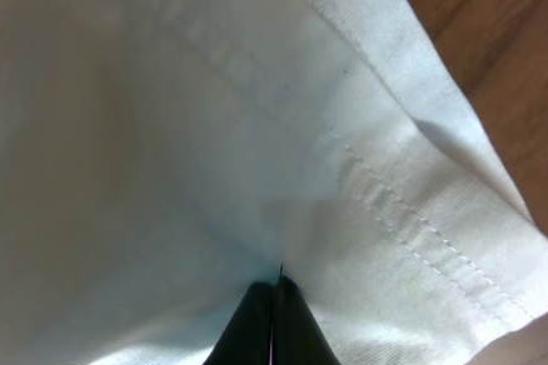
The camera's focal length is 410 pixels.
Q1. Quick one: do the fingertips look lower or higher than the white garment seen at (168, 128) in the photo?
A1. Lower.

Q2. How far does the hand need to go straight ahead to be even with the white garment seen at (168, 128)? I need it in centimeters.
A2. 1.1 centimeters.

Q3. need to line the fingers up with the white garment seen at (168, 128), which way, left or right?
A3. Left.

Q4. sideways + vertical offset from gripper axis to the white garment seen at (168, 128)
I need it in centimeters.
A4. Left 2.2 centimeters and up 4.1 centimeters.

